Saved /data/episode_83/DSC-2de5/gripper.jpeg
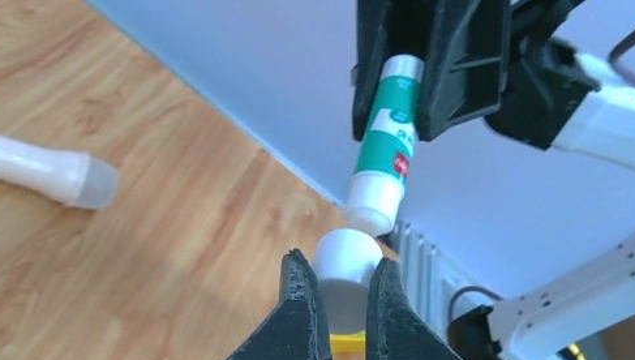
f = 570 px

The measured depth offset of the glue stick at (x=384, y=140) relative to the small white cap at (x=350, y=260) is 6.5 cm.
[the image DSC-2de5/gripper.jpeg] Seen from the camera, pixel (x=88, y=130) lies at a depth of 58.1 cm.
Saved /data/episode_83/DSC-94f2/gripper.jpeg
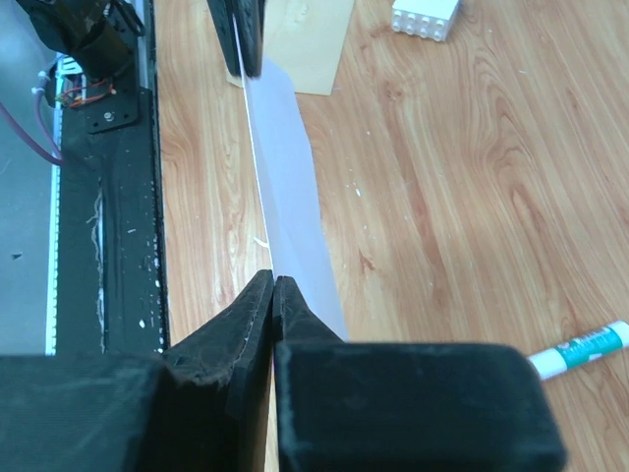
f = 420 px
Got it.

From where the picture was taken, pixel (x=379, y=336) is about 38.6 cm away.
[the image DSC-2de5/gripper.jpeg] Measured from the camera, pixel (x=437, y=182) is 85.2 cm away.
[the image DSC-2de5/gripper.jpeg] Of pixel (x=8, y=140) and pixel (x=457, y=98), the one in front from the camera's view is pixel (x=457, y=98).
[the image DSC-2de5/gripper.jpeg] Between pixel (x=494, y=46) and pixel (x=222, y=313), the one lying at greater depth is pixel (x=222, y=313).
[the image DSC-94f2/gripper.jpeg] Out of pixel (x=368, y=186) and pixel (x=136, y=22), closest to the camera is pixel (x=368, y=186).
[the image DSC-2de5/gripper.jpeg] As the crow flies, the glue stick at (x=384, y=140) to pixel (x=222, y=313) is 39.4 cm.
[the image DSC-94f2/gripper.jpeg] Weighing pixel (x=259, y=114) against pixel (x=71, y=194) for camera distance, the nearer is pixel (x=259, y=114).
